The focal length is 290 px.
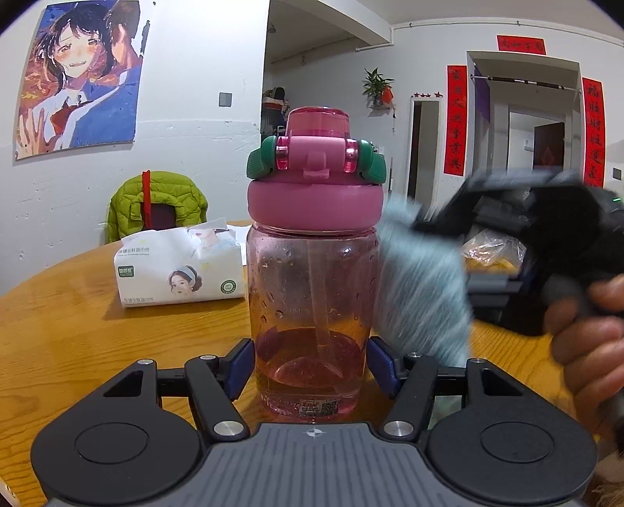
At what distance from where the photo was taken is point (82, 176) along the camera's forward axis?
1.013 metres

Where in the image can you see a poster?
(78, 74)

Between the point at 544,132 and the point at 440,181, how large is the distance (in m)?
2.331

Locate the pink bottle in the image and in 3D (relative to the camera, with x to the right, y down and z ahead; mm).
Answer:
[312, 281], at (-1, 3, 104)

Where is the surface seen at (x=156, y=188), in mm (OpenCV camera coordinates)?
(-760, -402, 1201)

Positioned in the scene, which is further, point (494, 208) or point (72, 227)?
point (72, 227)

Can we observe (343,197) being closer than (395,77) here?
Yes

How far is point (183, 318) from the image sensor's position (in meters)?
0.293

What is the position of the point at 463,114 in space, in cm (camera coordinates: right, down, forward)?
(133.7, -143.5, 212.3)

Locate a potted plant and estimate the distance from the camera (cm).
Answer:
(376, 86), 249.5 cm

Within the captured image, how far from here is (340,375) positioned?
0.398 feet

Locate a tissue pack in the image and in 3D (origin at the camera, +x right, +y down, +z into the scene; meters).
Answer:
(179, 269), at (-0.154, -0.003, 0.304)

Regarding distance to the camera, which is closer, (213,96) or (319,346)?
(319,346)

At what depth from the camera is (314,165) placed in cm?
8.5

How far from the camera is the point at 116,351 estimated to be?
0.222 metres

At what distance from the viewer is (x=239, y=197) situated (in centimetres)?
173.9

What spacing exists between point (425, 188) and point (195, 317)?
276.3cm

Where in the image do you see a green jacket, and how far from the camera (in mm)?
(156, 198), 1199 mm

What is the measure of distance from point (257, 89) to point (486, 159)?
2.822 metres

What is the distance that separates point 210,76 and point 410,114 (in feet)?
6.443

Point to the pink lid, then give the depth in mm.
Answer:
[315,207], 91 mm

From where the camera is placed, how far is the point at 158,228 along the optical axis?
1240mm

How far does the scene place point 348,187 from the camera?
9.1 cm
